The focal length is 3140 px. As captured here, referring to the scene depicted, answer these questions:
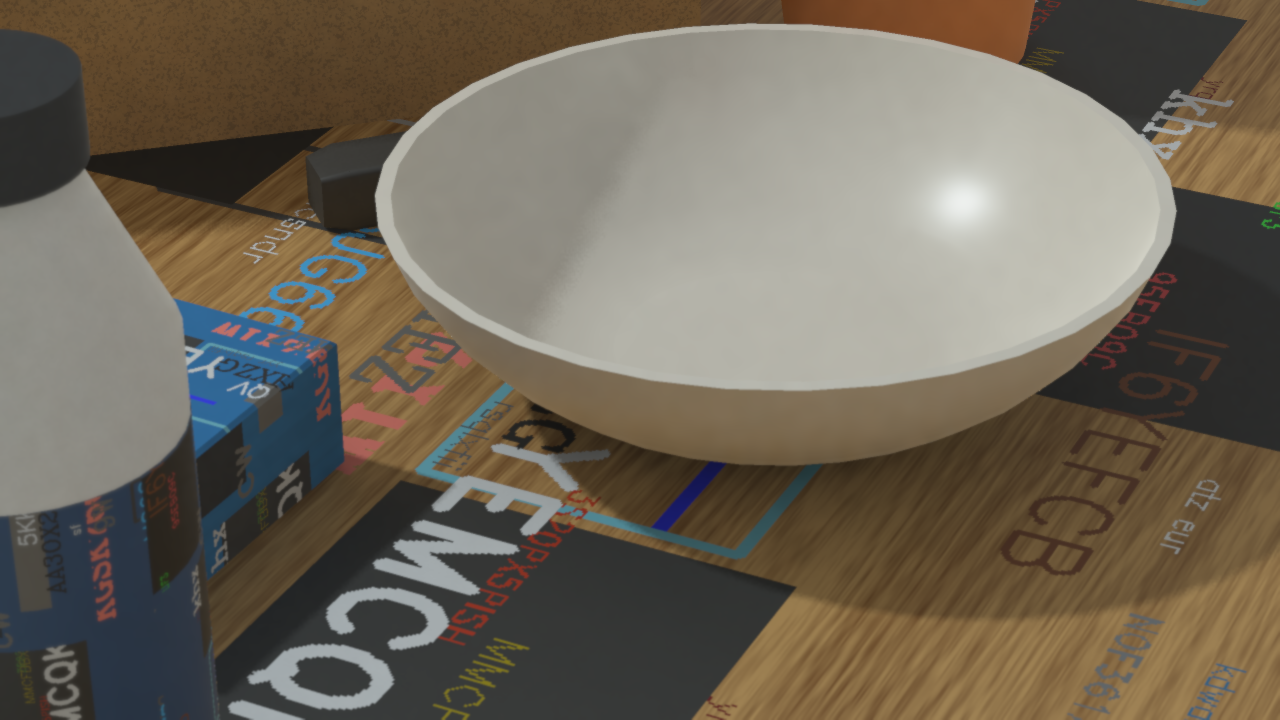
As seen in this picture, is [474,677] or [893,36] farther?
[893,36]

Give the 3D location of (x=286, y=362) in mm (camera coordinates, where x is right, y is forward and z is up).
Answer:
(-64, 570, 0)

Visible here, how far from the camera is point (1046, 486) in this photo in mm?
583

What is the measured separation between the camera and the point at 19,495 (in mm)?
427

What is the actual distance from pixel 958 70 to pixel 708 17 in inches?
4.94

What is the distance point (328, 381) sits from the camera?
578 mm

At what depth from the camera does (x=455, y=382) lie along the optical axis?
61.7cm

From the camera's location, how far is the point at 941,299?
636mm

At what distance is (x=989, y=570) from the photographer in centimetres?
55.9

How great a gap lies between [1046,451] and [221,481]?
0.156m

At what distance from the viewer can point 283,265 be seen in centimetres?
65.9

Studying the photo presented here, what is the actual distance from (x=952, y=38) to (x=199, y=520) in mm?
311

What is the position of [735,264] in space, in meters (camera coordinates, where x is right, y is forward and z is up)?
(0.020, 0.649, 0.020)

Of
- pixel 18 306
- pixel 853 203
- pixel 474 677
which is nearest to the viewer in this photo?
pixel 18 306

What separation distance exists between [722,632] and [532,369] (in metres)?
0.058

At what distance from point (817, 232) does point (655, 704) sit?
16.0 centimetres

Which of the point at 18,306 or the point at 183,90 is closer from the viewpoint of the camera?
the point at 18,306

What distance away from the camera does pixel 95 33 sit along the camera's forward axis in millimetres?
690

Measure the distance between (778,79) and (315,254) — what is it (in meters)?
0.105

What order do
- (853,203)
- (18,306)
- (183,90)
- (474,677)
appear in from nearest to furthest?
1. (18,306)
2. (474,677)
3. (853,203)
4. (183,90)

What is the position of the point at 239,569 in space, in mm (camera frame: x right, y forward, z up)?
(-72, 561, -37)

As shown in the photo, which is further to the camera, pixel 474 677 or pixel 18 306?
pixel 474 677

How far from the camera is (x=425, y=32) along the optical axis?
71.1 centimetres
